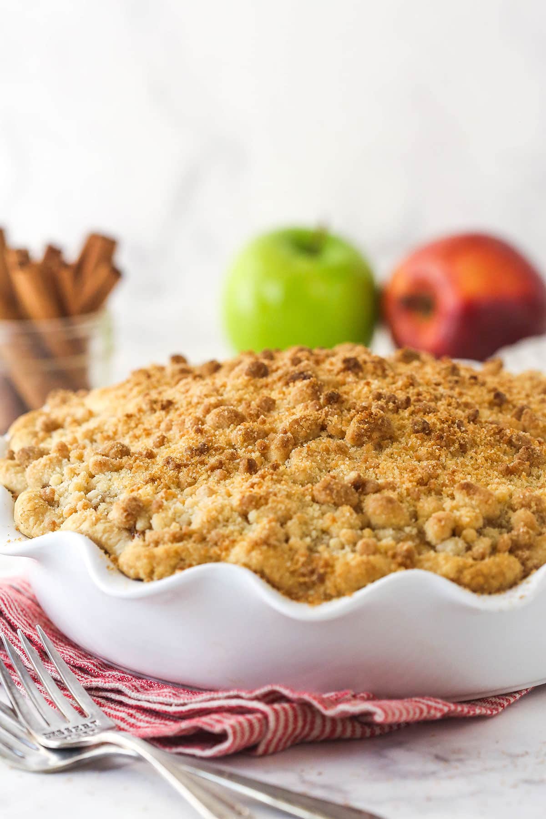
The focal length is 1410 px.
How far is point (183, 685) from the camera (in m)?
0.462
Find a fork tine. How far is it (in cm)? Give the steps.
Position in the image: (70, 679)
Edge pixels: (36, 626), (102, 720)
Size in the image = sqrt((102 - 36)^2 + (720 - 626)^2) = 115 px
Actual size ≈ 3.7 cm
Depth = focal length * actual size / size in the image = 1410 * 3.7 / 115 = 45.4 cm
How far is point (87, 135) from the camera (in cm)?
91.9
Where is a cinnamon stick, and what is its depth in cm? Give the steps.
Position in the image: (93, 255)
Edge pixels: (76, 282), (107, 236)
Size in the image = sqrt((107 - 76)^2 + (282 - 236)^2) = 55 px
Actual size ≈ 2.8 cm
Depth = focal length * actual size / size in the image = 1410 * 2.8 / 55 = 71.8 cm
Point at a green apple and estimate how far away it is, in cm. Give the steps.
Position in the image: (300, 291)
Edge pixels: (224, 296), (375, 288)
Size in the image = sqrt((375 - 224)^2 + (296 - 288)^2) = 151 px
Actual size ≈ 8.3 cm
Depth = focal length * actual size / size in the image = 1410 * 8.3 / 151 = 77.5 cm
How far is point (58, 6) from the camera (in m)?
0.879
